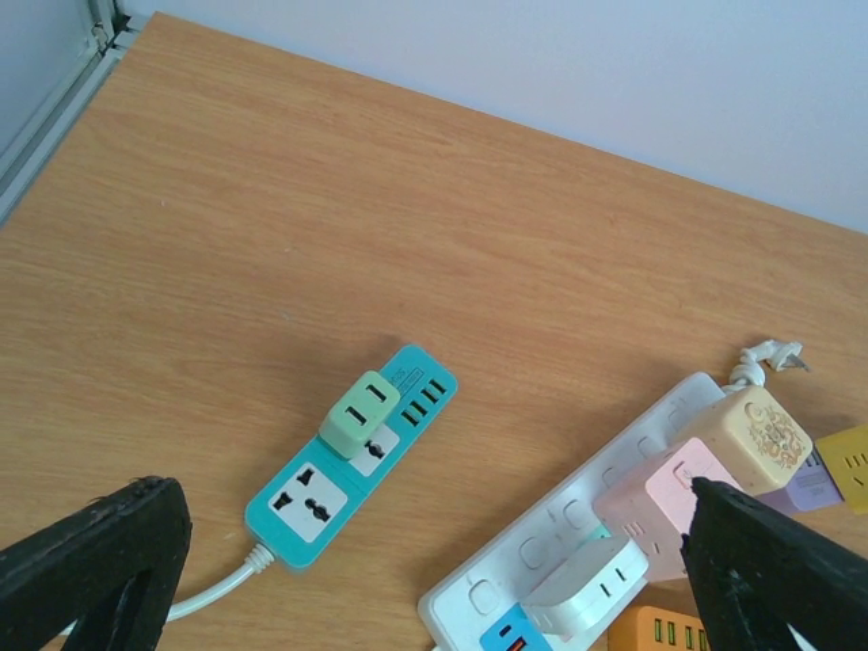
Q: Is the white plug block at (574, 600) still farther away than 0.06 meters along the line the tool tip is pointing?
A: yep
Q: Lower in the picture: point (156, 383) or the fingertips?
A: the fingertips
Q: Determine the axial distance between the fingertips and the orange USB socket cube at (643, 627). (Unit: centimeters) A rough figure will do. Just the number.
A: 14
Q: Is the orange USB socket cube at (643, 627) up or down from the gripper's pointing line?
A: down
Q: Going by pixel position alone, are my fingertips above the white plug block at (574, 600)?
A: yep
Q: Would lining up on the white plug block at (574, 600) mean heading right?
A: yep
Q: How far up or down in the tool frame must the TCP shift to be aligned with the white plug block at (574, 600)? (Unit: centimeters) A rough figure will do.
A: down 16
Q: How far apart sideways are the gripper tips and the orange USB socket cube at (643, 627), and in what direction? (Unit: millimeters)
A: right 127
